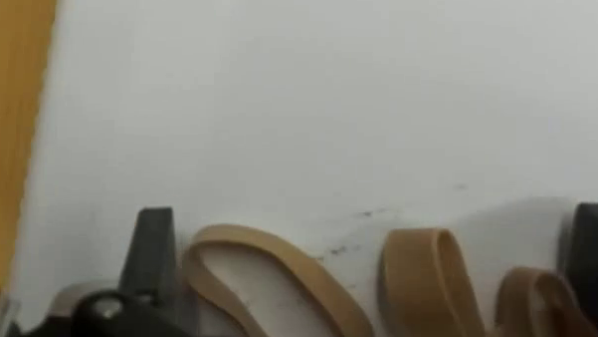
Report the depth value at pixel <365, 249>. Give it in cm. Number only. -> 17.8
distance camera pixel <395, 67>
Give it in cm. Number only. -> 16.5
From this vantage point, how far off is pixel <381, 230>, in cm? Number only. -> 17.6
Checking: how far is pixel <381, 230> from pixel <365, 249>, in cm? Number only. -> 0.6
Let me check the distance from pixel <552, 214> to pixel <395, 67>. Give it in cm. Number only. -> 4.9
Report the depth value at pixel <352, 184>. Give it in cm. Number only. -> 17.4
